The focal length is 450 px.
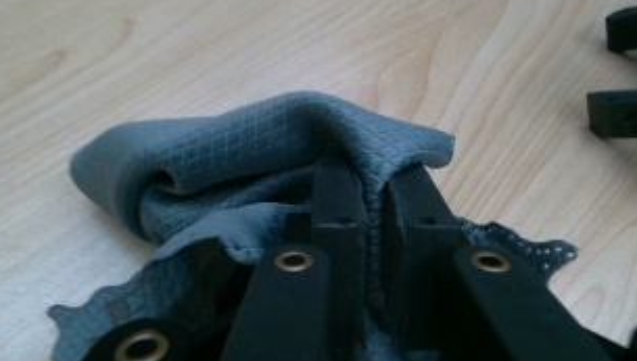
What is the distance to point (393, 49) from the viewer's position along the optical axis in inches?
8.93

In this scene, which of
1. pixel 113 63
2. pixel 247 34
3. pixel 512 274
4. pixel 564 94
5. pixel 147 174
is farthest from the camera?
pixel 564 94

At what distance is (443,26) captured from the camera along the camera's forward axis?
242 mm

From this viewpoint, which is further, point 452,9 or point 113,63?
point 452,9

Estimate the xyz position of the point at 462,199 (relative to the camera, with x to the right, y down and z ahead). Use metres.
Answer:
(0.061, 0.008, 0.192)

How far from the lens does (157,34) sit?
0.20 metres

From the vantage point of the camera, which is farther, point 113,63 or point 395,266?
point 113,63

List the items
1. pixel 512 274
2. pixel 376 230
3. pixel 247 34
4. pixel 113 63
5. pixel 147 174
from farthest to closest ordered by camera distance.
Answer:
pixel 247 34
pixel 113 63
pixel 147 174
pixel 376 230
pixel 512 274

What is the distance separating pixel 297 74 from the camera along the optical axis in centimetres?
20.8

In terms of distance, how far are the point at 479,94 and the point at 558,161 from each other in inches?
1.91

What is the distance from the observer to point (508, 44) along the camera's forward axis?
245 mm

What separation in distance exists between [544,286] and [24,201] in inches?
6.51

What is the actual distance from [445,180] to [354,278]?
12.6 centimetres

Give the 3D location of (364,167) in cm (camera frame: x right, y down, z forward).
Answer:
(1.0, -0.3, 9.9)

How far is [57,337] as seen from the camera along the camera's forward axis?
14.0 centimetres

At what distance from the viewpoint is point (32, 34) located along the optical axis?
19.2cm

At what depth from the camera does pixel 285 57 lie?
21.1 centimetres

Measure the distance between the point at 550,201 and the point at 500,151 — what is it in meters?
0.03

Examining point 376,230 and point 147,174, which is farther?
point 147,174

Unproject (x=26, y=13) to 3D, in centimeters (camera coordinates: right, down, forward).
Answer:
(-13.0, -7.4, 19.6)

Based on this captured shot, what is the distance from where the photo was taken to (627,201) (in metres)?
0.21

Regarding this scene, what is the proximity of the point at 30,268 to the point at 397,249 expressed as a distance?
129 millimetres

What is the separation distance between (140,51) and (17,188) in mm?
77
